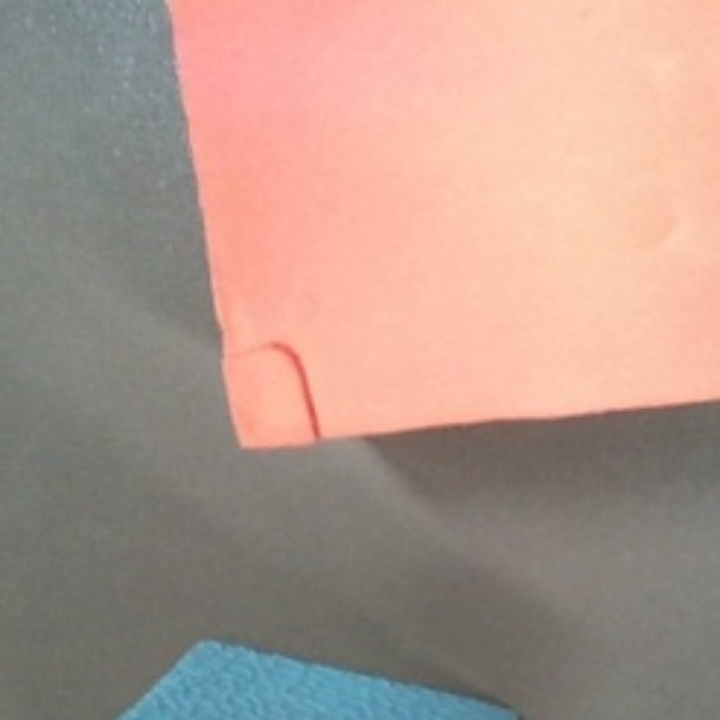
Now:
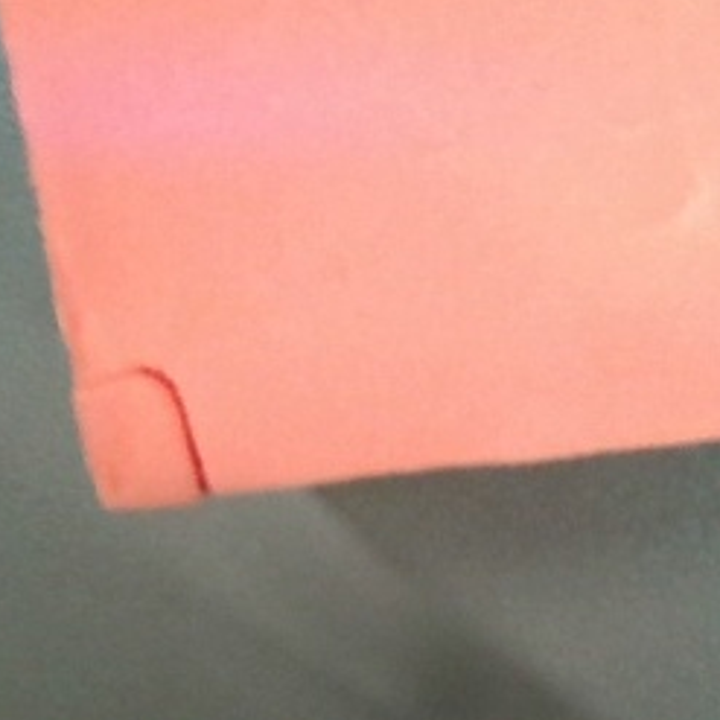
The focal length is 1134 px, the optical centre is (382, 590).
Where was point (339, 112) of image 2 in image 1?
[425, 163]
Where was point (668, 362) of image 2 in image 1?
[657, 346]
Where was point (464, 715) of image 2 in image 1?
[496, 640]
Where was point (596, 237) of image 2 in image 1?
[607, 255]
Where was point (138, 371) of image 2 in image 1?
[271, 346]
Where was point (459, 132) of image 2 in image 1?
[510, 179]
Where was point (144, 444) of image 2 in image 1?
[273, 400]
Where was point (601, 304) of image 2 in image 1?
[610, 303]
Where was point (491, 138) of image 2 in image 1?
[533, 183]
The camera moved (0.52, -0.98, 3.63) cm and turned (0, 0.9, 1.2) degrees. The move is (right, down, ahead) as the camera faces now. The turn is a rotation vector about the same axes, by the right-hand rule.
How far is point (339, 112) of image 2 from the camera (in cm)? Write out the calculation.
Same point in image 1: (425, 163)
Lens distortion: small
Corrected for the turn = (425, 163) rotated by (0, -0.9, -1.2) degrees = (398, 163)
Disparity in x = 398 - 339 = 59 px
Pixels from centre = 398 - 382 = 16 px
Depth = (focal length * move right - pixels from centre * move ahead) / disparity = (1134 * 0.52 - 16 * 3.63) / 59 = (589.68 - 58.08) / 59 = 531.6 / 59 = 9.0 cm
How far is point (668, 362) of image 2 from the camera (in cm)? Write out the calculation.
Same point in image 1: (657, 346)
Lens distortion: small
Corrected for the turn = (657, 346) rotated by (0, -0.9, -1.2) degrees = (633, 341)
Disparity in x = 633 - 668 = -35 px
Pixels from centre = 633 - 382 = 251 px
Depth = (focal length * move right - pixels from centre * move ahead) / disparity = (1134 * 0.52 - 251 * 3.63) / (-35) = (589.68 - 911.13) / (-35) = -321.45 / (-35) = 9.2 cm
